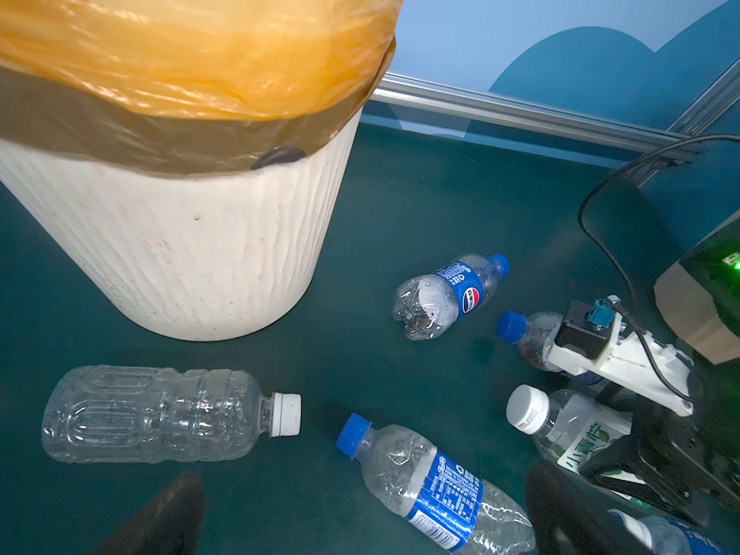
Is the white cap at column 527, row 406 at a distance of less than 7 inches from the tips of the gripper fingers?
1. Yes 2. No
2. No
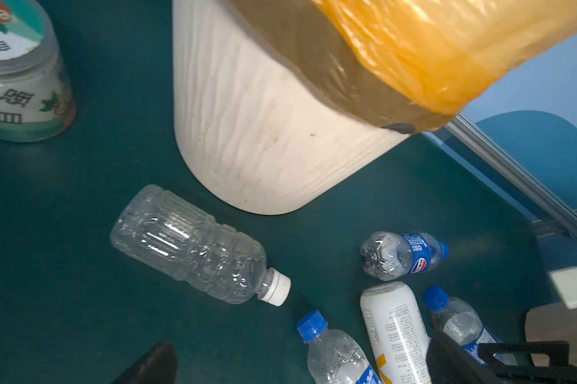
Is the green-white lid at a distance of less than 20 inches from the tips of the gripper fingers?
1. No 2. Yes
2. Yes
